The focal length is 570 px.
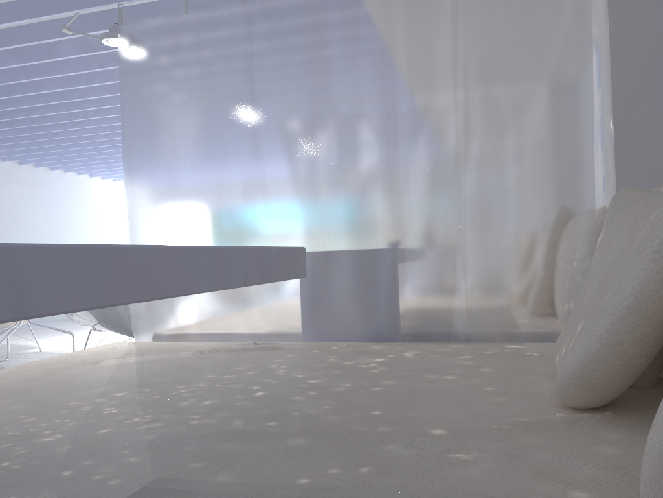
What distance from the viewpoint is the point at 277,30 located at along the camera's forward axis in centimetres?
240

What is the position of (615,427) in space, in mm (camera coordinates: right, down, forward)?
(503, 316, 1017)

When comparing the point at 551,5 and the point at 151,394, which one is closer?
the point at 151,394

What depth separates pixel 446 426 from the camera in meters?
1.03

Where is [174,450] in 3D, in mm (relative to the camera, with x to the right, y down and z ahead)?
(-270, 347, 987)

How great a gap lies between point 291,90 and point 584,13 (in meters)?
1.14

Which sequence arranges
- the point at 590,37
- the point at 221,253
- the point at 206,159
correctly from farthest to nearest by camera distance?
the point at 206,159, the point at 590,37, the point at 221,253

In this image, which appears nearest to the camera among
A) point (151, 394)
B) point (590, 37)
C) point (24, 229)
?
point (151, 394)

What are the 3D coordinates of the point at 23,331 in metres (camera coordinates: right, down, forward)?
(-3.58, 0.95, 6.67)

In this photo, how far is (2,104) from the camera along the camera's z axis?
245 inches

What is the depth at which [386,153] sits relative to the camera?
2.29m

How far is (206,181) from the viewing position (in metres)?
2.50

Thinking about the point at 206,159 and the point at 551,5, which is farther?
the point at 206,159

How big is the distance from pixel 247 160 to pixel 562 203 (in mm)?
1275

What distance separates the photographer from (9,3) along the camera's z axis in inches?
159

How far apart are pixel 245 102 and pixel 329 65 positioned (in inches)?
15.5

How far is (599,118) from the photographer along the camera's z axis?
3.34 metres

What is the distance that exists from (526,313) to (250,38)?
5.24 feet

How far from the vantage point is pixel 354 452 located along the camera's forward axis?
0.94m

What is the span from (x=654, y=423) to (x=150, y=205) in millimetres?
2315

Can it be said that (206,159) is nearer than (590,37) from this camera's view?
No

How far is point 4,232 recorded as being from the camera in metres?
9.27

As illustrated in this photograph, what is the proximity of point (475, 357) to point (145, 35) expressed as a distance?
1991 millimetres
